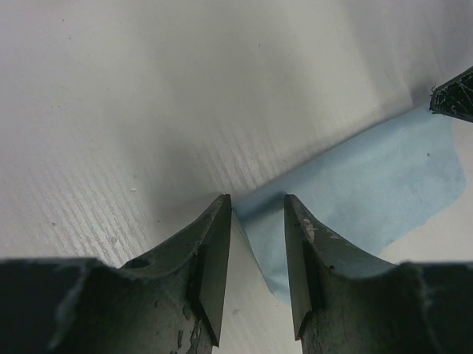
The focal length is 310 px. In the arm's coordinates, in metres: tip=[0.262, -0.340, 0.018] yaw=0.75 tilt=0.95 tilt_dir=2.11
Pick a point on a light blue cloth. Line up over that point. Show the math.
Light blue cloth: pixel (374, 188)
Going straight down, the gripper lands at: (253, 200)
Error right in the image ≈ 0.069 m
Error up in the image ≈ 0.005 m
Image right, in the arm's axes = (cos(yaw), sin(yaw)) = (cos(0.75), sin(0.75)) = (0.732, 0.682)
Image up, in the arm's axes = (-sin(yaw), cos(yaw)) = (-0.682, 0.732)
Move = error right × image right + error up × image up = 0.069 × (0.732, 0.682) + 0.005 × (-0.682, 0.732) = (0.047, 0.051) m
Goal = tip + move = (0.262, -0.340) + (0.047, 0.051) = (0.309, -0.289) m
Length of the move = √(0.047² + 0.051²) = 0.069 m
Lined up before the move (within 0.02 m)? 0.069 ≥ 0.02, so no
